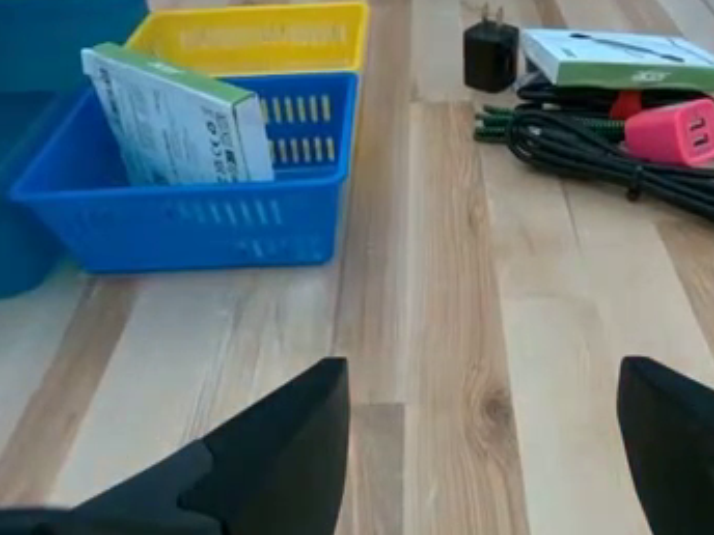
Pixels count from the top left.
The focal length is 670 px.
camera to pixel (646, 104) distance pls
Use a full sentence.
In camera coordinates, pixel (646, 104) has a depth of 405 millimetres.
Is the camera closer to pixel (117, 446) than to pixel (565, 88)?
yes
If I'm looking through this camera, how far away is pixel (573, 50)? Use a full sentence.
Measured from the camera, pixel (573, 50) is 403 millimetres away.
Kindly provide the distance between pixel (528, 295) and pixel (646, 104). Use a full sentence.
The estimated distance from pixel (646, 104) to pixel (528, 295) is 177 millimetres.
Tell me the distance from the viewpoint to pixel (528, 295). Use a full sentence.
The distance from the camera to pixel (528, 295) comes out to 317 millimetres.
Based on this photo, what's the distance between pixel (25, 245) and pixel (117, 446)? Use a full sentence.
The straight-line distance between pixel (25, 245) and pixel (117, 446) is 123 millimetres.
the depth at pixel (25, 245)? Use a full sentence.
From the lens, pixel (25, 245) is about 342 millimetres away.
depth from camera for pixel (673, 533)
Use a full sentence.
Pixel (673, 533) has a depth from the camera of 83 millimetres.
